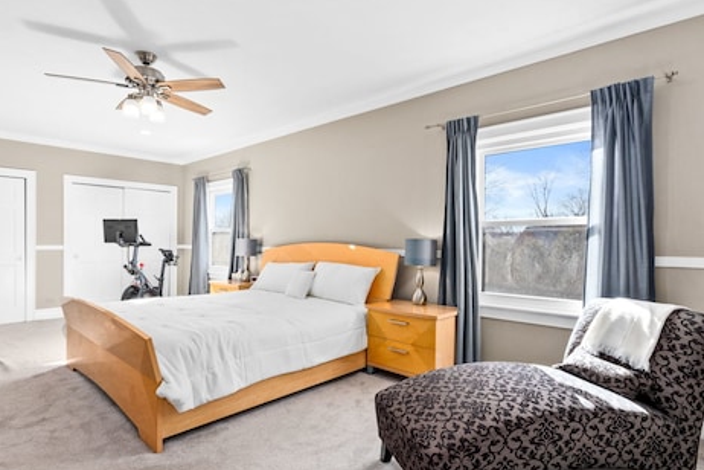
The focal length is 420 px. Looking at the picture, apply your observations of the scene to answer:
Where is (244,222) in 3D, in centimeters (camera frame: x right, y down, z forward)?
(-150, -18, 579)

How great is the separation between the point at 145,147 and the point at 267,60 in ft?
12.5

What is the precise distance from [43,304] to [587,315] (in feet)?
21.7

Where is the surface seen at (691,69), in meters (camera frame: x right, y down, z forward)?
(2.06, -1.00, 2.66)

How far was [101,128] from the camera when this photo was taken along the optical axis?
5.33 metres

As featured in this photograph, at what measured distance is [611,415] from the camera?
184 cm

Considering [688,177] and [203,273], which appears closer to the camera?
[688,177]

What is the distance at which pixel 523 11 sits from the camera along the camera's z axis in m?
2.77

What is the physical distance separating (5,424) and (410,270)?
3233mm

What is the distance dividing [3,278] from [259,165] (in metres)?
3.71

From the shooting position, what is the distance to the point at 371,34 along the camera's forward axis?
3060 mm

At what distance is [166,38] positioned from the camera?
9.97 ft

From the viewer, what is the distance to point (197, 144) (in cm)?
617

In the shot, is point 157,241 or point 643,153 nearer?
point 643,153

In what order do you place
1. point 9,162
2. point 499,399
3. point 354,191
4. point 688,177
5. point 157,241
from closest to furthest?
point 499,399, point 688,177, point 354,191, point 9,162, point 157,241

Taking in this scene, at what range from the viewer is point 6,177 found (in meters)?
5.47

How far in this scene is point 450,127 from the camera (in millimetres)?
3676

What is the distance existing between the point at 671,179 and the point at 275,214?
13.4ft

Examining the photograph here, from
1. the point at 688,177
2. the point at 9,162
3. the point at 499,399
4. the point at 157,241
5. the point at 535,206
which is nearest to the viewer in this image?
the point at 499,399

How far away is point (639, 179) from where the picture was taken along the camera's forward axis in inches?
106

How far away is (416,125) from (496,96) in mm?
768

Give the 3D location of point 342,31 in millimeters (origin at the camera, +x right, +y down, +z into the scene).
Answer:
(-76, -1438, 3010)

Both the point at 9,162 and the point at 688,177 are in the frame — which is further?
the point at 9,162
